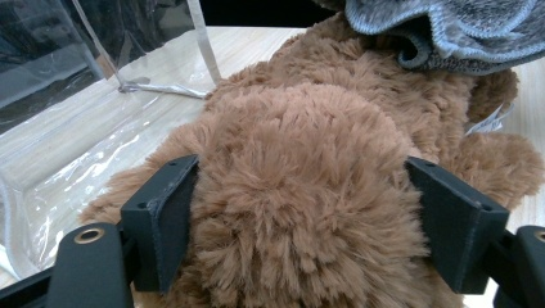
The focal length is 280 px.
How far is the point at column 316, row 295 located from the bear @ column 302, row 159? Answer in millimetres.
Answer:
38 millimetres
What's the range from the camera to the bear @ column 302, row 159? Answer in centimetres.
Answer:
8.6 centimetres
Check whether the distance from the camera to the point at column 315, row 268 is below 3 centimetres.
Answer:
No
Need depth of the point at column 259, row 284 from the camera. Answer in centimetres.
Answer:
7.4 centimetres
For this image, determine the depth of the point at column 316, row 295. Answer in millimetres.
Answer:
70 millimetres
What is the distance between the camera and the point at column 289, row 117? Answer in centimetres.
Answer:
9.6 centimetres
